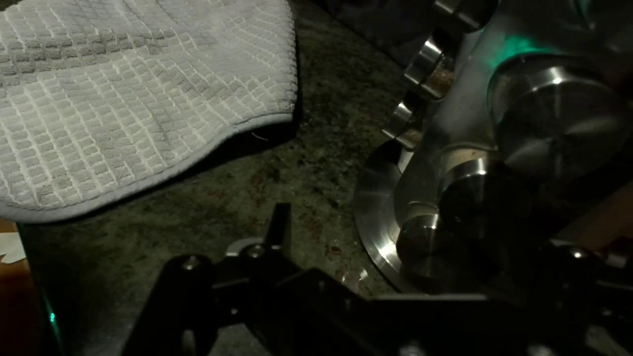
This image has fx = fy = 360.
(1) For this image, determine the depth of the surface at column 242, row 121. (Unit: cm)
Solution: About 32.9 centimeters
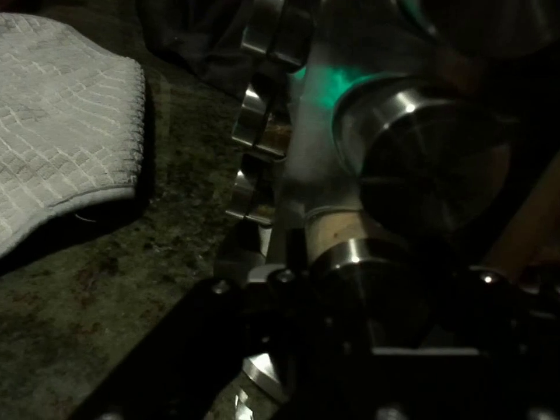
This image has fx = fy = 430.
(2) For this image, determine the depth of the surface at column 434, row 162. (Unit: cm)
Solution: About 11.7 centimeters
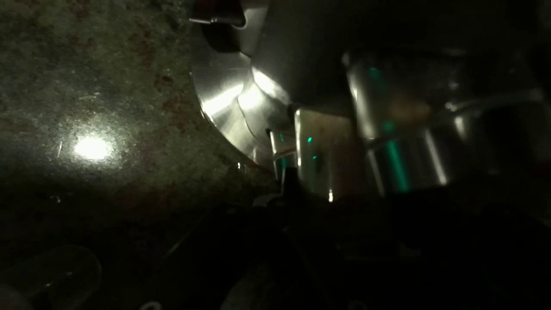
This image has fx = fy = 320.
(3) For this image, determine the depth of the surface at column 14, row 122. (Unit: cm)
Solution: About 22.5 centimeters
